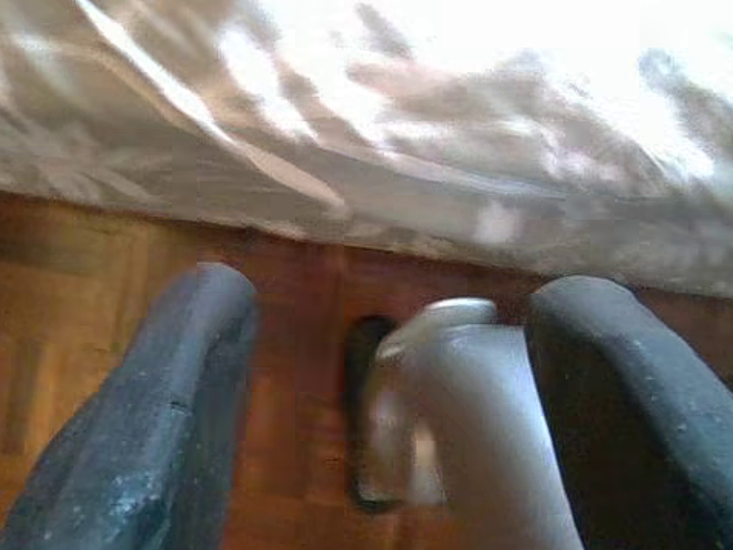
Find the distance between the spot at (683, 466) and the spot at (91, 234). Answer in inches.
=> From the spot at (683, 466) to the spot at (91, 234) it is 27.5 inches.
Of the two, the spot at (278, 43) and the spot at (683, 466), which one is farther back?
=> Comparing how far the spot at (278, 43) and the spot at (683, 466) are from the camera, the farther is the spot at (278, 43).
What's the range from the camera to the spot at (251, 68)? Answer in inches.
=> Seen from the camera, the spot at (251, 68) lies at a depth of 10.2 inches.
Can you tell if the spot at (618, 198) is more than 8 inches away from the camera? Write 1 for yes and 0 for no.
=> 1
